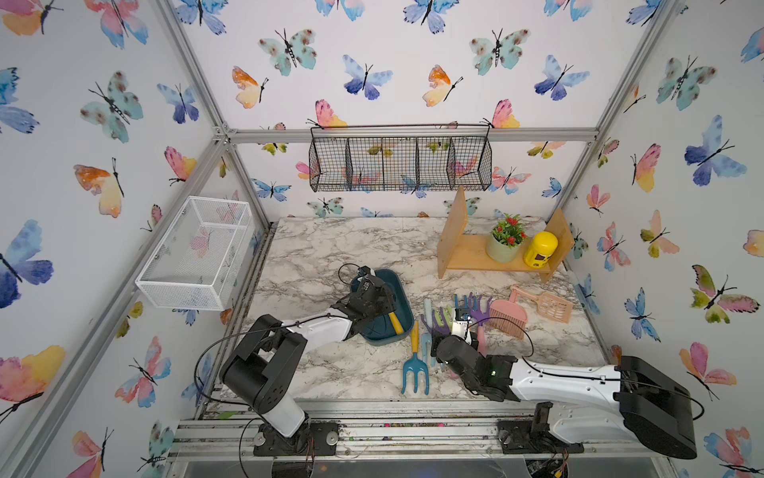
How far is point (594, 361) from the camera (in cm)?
88.3
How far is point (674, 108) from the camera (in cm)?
70.9
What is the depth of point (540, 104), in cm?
90.2
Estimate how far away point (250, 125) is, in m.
0.94
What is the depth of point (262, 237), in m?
1.25
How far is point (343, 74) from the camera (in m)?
0.84
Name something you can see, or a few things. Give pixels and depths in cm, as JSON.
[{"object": "pink dustpan scoop", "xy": [560, 310], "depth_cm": 98.2}, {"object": "wooden shelf", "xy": [457, 251], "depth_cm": 104.7}, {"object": "yellow plastic jar", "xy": [544, 244], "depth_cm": 92.3}, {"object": "potted red flower plant", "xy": [506, 238], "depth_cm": 92.1}]
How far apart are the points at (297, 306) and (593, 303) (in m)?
1.00
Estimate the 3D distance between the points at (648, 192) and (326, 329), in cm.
87.7
